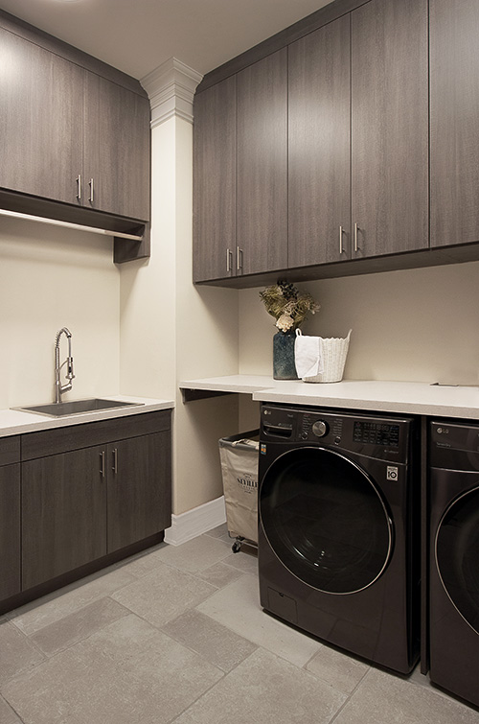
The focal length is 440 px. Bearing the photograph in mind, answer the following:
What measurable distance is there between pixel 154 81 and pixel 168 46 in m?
0.27

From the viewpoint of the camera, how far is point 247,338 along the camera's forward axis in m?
3.03

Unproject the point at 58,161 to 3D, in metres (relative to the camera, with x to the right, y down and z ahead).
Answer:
(-0.93, -1.03, 2.26)

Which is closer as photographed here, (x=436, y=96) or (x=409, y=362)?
(x=436, y=96)

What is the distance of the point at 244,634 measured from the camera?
179cm

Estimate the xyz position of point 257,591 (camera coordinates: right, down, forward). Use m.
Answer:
(0.08, 1.09, 2.10)

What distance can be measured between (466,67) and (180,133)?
1.55 meters

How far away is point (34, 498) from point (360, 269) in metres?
1.93

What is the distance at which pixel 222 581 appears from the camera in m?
2.18

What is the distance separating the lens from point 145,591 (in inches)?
82.6

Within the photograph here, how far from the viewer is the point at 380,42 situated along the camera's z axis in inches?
74.5

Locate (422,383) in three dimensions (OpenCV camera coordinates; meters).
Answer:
(0.93, 0.11, 2.24)

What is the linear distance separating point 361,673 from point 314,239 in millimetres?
1799

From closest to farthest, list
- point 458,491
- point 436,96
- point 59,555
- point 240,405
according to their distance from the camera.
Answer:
1. point 458,491
2. point 436,96
3. point 59,555
4. point 240,405

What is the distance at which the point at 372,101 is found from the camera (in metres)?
1.92

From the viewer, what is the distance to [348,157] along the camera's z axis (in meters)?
2.01

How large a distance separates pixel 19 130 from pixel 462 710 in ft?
9.63

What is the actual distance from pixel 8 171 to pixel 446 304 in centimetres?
220

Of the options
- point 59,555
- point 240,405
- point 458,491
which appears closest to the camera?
point 458,491

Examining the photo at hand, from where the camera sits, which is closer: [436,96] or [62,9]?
[436,96]

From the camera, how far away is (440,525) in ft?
4.79

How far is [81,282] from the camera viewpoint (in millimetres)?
2744

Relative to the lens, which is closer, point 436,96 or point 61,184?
point 436,96
